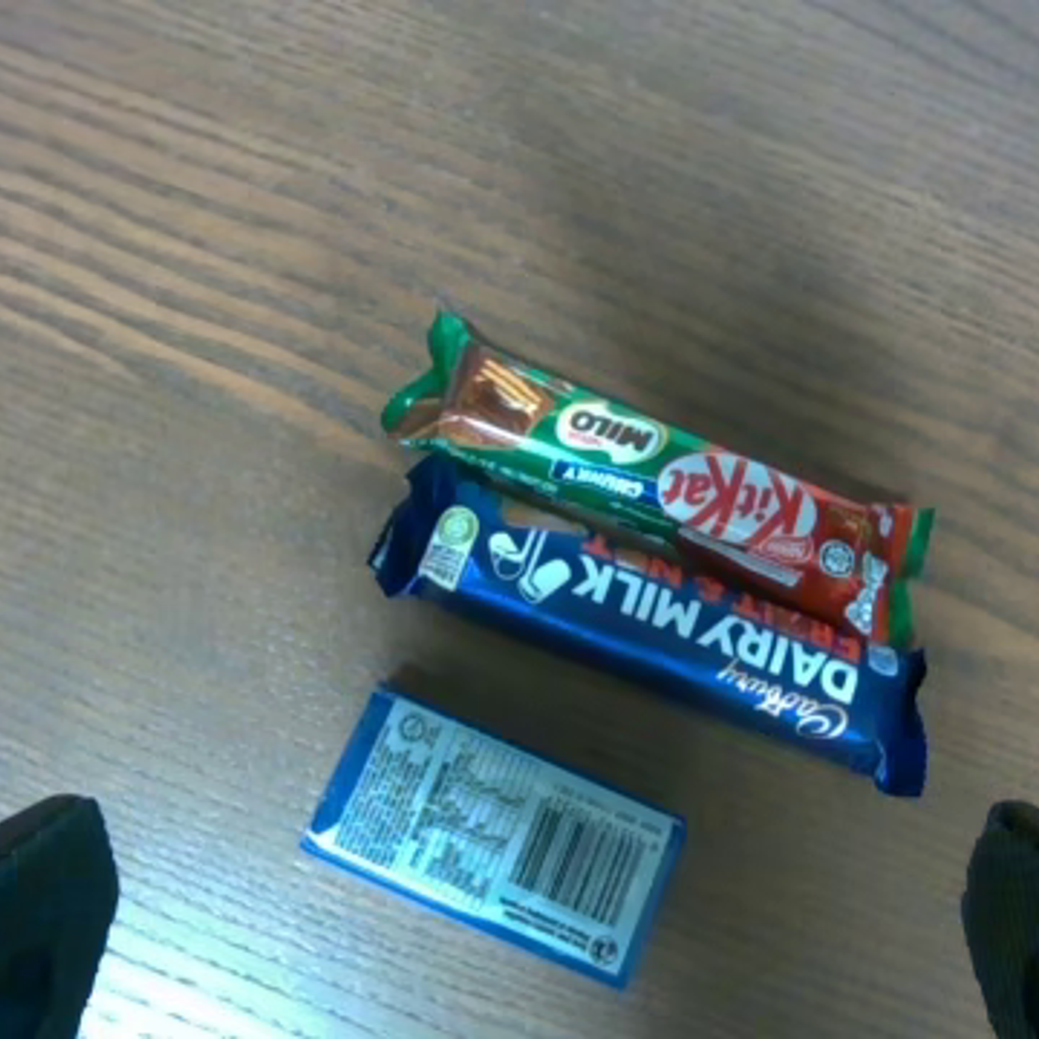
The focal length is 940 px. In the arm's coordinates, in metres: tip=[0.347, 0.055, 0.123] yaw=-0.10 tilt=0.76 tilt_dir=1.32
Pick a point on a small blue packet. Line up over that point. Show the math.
Small blue packet: pixel (471, 823)
Spot straight below the gripper: (456, 825)
Error right in the image ≈ 0.004 m
Error up in the image ≈ 0.000 m
Image right, in the arm's axes = (cos(yaw), sin(yaw)) = (cos(-0.10), sin(-0.10)) = (0.995, -0.100)
Image up, in the arm's axes = (-sin(yaw), cos(yaw)) = (0.100, 0.995)
Move = error right × image right + error up × image up = 0.004 × (0.995, -0.100) + 0.000 × (0.100, 0.995) = (0.004, 0.000) m
Goal = tip + move = (0.347, 0.055) + (0.004, 0.000) = (0.351, 0.055) m
Distance to move = √(0.004² + 0.000²) = 0.004 m
Already lined up (within 0.02 m)? 0.004 < 0.02, so yes
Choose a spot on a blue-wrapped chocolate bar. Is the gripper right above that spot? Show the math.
Blue-wrapped chocolate bar: pixel (541, 578)
Spot straight below the gripper: (456, 825)
Error right in the image ≈ 0.019 m
Error up in the image ≈ 0.056 m
Image right, in the arm's axes = (cos(yaw), sin(yaw)) = (cos(-0.10), sin(-0.10)) = (0.995, -0.100)
Image up, in the arm's axes = (-sin(yaw), cos(yaw)) = (0.100, 0.995)
Move = error right × image right + error up × image up = 0.019 × (0.995, -0.100) + 0.056 × (0.100, 0.995) = (0.025, 0.054) m
Goal = tip + move = (0.347, 0.055) + (0.025, 0.054) = (0.372, 0.109) m
Distance to move = √(0.025² + 0.054²) = 0.060 m
Lined up (within 0.02 m)? 0.060 ≥ 0.02, so no
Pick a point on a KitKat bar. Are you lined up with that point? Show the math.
KitKat bar: pixel (567, 445)
Spot straight below the gripper: (456, 825)
Error right in the image ≈ 0.024 m
Error up in the image ≈ 0.088 m
Image right, in the arm's axes = (cos(yaw), sin(yaw)) = (cos(-0.10), sin(-0.10)) = (0.995, -0.100)
Image up, in the arm's axes = (-sin(yaw), cos(yaw)) = (0.100, 0.995)
Move = error right × image right + error up × image up = 0.024 × (0.995, -0.100) + 0.088 × (0.100, 0.995) = (0.033, 0.085) m
Goal = tip + move = (0.347, 0.055) + (0.033, 0.085) = (0.380, 0.140) m
Distance to move = √(0.033² + 0.085²) = 0.091 m
Lined up (within 0.02 m)? 0.091 ≥ 0.02, so no
